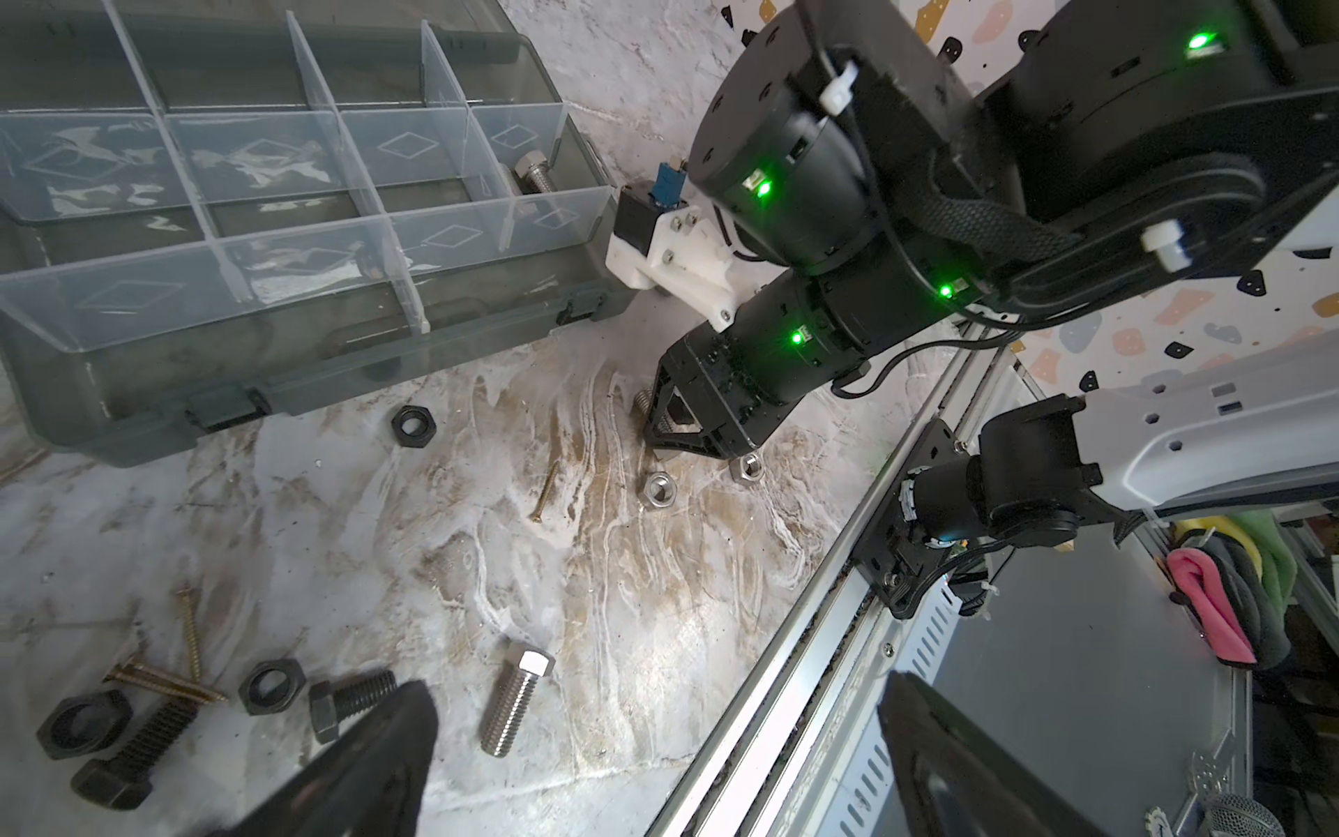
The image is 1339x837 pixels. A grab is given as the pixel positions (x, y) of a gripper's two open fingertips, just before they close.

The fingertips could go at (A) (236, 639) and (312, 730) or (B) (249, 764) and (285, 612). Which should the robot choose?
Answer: B

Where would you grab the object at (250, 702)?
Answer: [[250, 760], [300, 617]]

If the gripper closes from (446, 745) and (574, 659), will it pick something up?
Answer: No

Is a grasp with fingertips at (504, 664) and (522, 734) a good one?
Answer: No

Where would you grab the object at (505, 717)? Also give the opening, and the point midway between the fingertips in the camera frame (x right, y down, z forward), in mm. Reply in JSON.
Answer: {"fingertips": [[481, 681], [546, 707]], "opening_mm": 38, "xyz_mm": [-80, 129, 258]}

